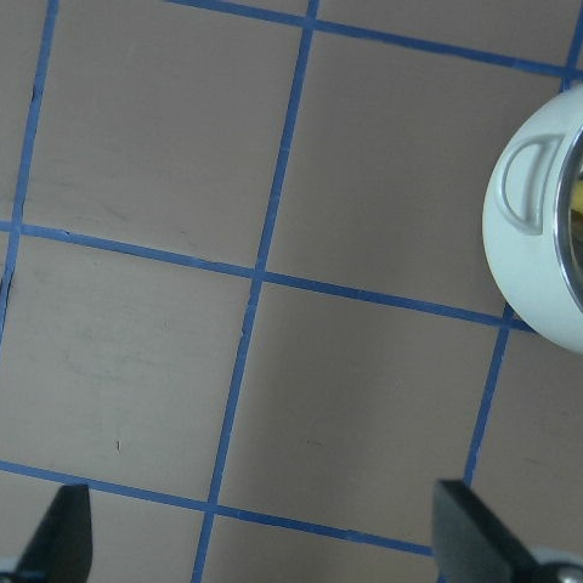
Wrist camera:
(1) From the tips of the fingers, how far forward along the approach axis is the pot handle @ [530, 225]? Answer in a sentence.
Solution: The forward offset of the pot handle @ [530, 225] from the gripper's fingertips along the approach axis is 26.2 cm.
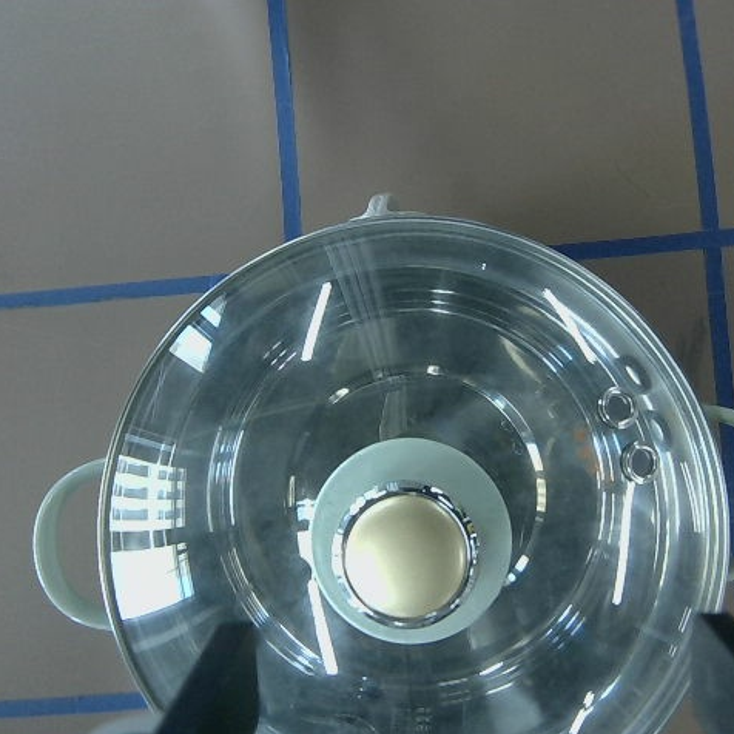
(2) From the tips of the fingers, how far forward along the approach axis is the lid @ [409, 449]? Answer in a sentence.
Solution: The forward offset of the lid @ [409, 449] from the gripper's fingertips along the approach axis is 8.2 cm.
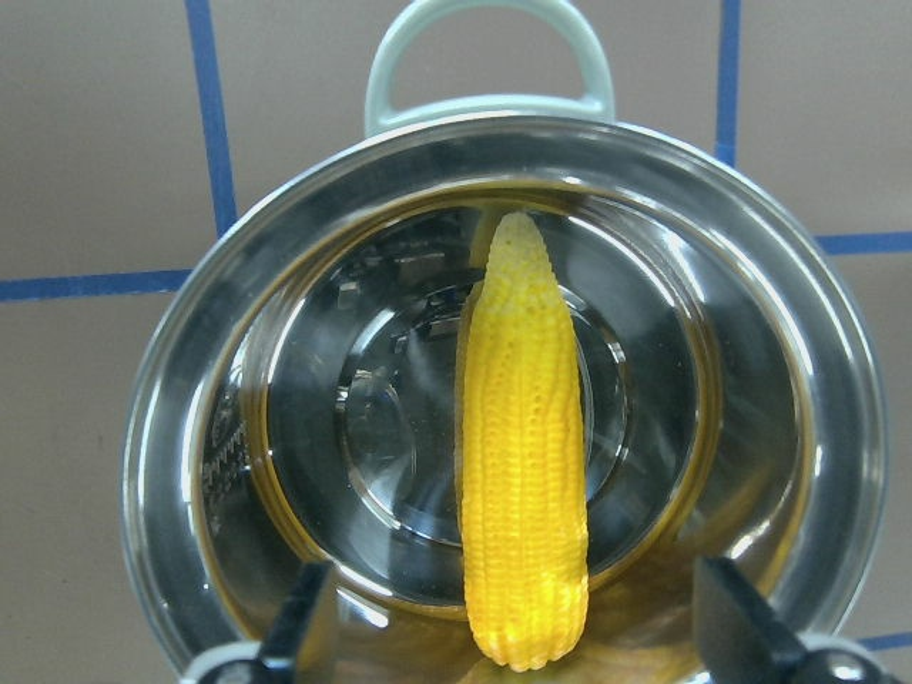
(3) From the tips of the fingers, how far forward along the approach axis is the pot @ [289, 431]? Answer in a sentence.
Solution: The forward offset of the pot @ [289, 431] from the gripper's fingertips along the approach axis is 12.4 cm.
